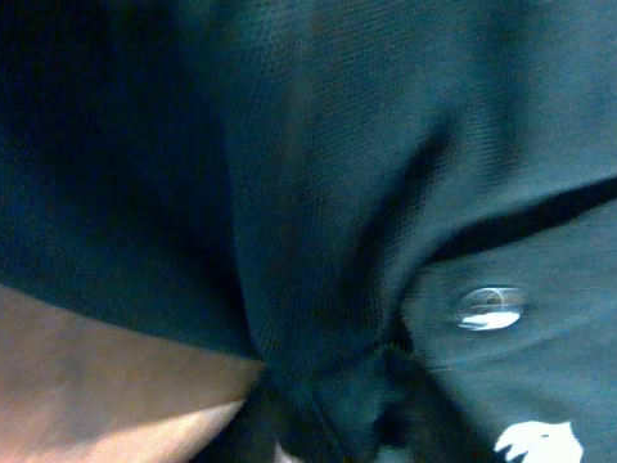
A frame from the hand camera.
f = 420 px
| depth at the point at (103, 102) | 0.077 metres |
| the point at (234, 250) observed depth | 0.090 metres |
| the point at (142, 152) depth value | 0.081 metres |
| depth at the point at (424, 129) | 0.094 metres |
